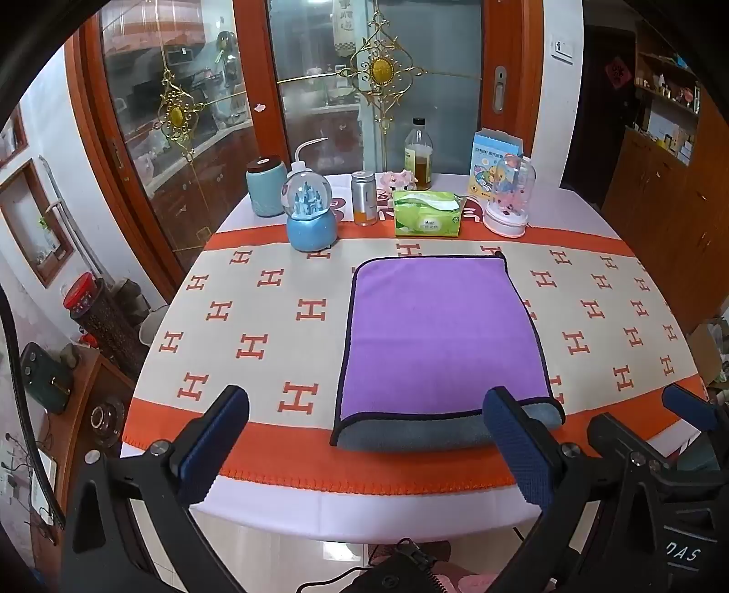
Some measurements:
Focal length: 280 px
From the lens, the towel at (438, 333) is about 394 mm away.
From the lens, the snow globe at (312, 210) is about 502 mm away.
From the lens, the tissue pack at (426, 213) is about 515 mm away.
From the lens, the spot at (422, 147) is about 615 mm away.
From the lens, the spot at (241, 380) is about 366 mm away.
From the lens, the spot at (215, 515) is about 239 mm away.
